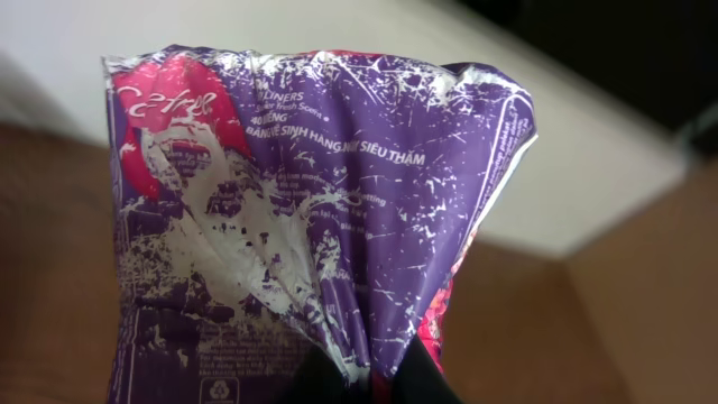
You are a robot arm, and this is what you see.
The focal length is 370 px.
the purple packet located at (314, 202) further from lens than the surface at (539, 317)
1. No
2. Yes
1
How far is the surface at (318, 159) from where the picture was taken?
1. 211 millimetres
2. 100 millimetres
2
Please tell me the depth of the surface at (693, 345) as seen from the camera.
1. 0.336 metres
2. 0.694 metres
2
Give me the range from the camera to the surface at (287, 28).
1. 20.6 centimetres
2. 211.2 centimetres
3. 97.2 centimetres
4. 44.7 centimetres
4
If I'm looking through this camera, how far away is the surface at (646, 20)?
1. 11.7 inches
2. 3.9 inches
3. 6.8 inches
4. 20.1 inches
4
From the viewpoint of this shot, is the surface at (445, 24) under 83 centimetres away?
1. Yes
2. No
1
